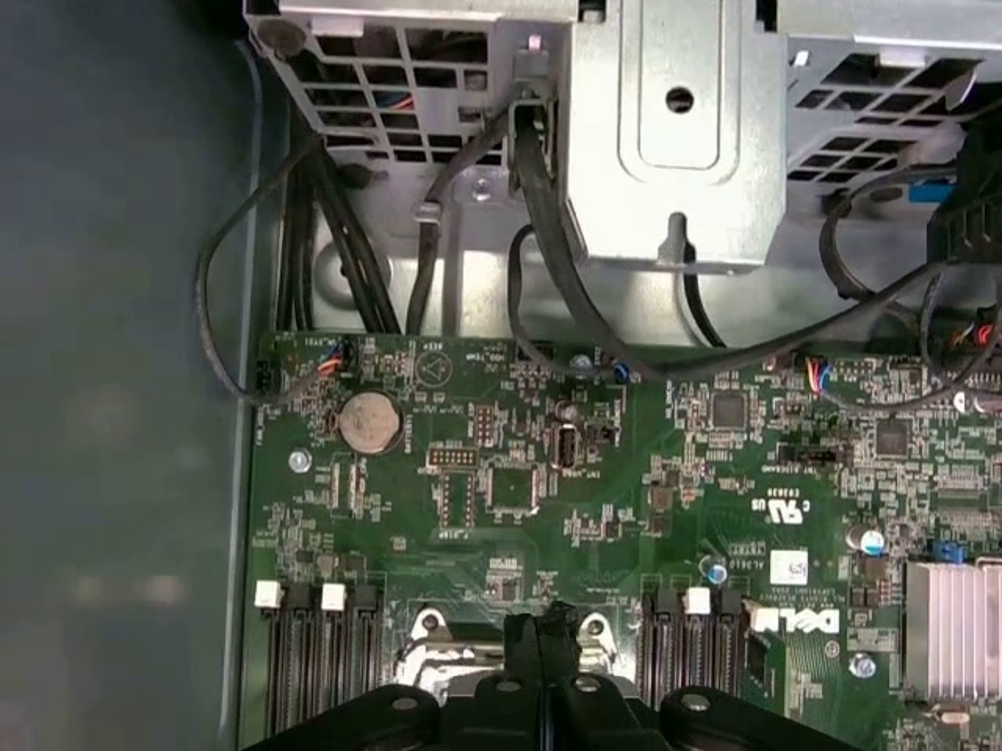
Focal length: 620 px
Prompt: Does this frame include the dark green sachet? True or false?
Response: False.

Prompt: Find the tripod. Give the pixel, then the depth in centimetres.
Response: Tripod not found.

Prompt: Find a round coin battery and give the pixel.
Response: column 371, row 420

